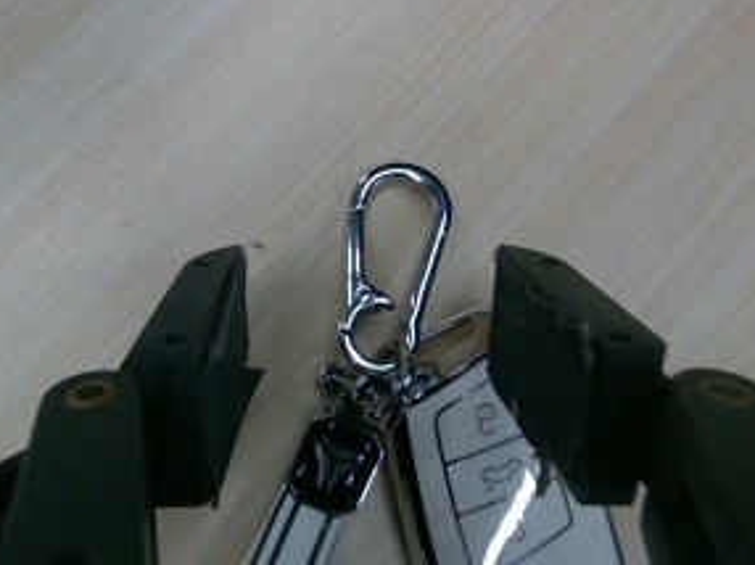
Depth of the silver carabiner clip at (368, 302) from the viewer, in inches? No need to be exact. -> I'd estimate 5 in.
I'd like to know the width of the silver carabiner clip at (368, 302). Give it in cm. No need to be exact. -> I'd put it at 2 cm.
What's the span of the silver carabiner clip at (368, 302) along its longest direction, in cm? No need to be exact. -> 5 cm, roughly.
